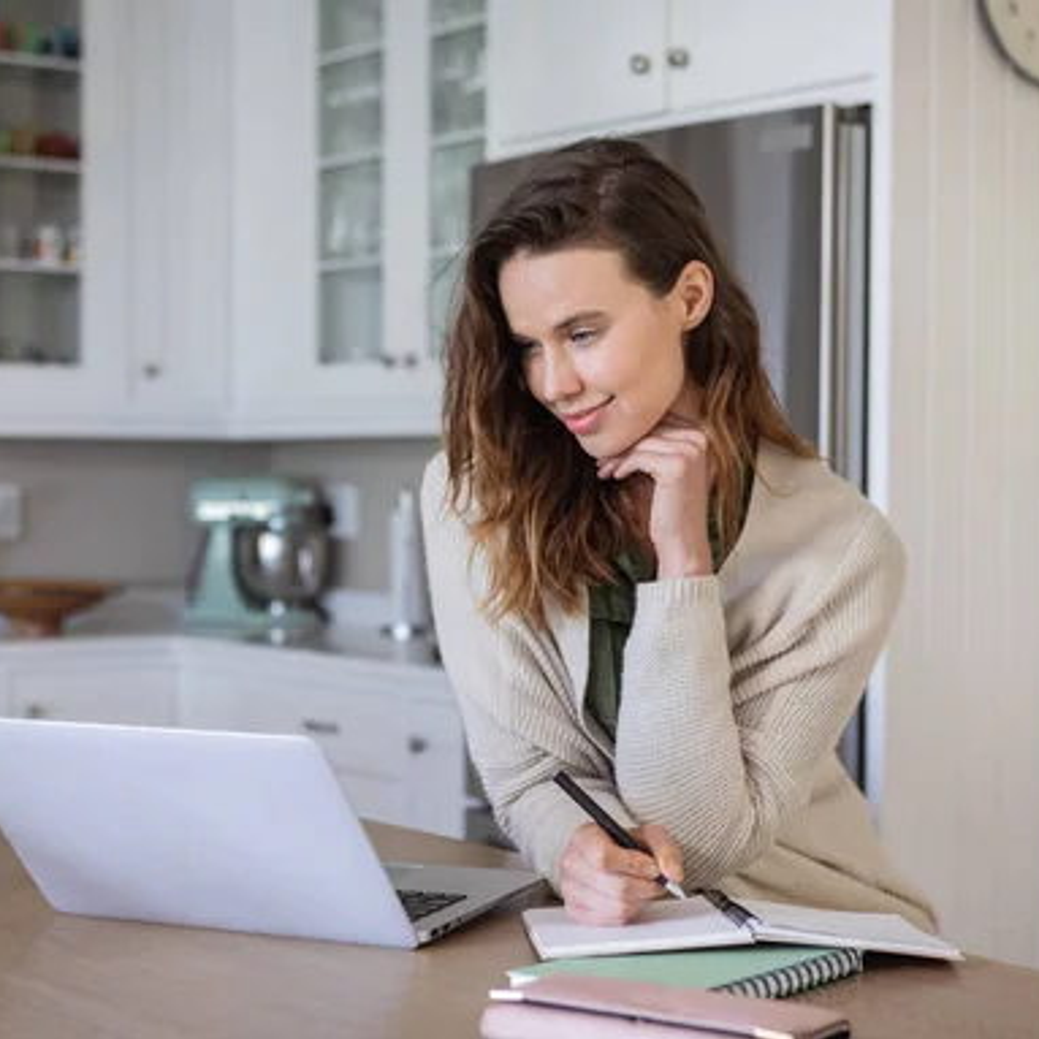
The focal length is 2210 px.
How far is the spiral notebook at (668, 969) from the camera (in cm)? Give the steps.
Edges: (509, 971), (860, 971)
True size ≈ 22.9 cm
Apparent size = 860 − 509 = 351 px
Depth = focal length × true size ÷ apparent size = 2210 × 22.9 ÷ 351 = 144.2 cm
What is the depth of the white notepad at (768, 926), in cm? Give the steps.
Edges: (528, 934), (940, 937)
True size ≈ 28.2 cm
Apparent size = √((940 − 528)² + (937 − 934)²) = 412 px
Depth = focal length × true size ÷ apparent size = 2210 × 28.2 ÷ 412 = 151.3 cm
